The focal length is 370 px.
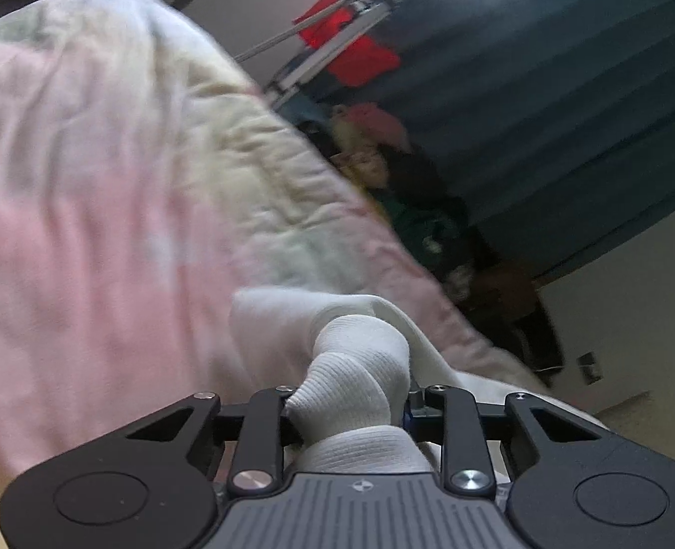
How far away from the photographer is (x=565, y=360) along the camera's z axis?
1.621 metres

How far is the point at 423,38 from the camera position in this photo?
132.5cm

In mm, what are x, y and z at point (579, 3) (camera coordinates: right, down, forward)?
(1060, -1251, 1072)

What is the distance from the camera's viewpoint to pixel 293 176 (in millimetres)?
545

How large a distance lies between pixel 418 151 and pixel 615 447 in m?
1.583

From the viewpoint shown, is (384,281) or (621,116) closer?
(384,281)

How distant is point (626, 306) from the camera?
1.503 m

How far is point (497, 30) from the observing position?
1.251m

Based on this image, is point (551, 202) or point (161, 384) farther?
point (551, 202)

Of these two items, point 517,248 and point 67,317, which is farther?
point 517,248

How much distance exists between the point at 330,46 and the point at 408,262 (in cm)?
73.2

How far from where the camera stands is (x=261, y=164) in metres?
0.499

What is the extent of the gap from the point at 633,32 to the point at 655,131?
1.861 feet

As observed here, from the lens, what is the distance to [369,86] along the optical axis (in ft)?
4.854

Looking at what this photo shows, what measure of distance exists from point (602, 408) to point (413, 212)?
4.141 ft

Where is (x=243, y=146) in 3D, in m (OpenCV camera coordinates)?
(-0.131, -0.175, 0.481)

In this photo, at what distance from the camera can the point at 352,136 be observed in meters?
1.340
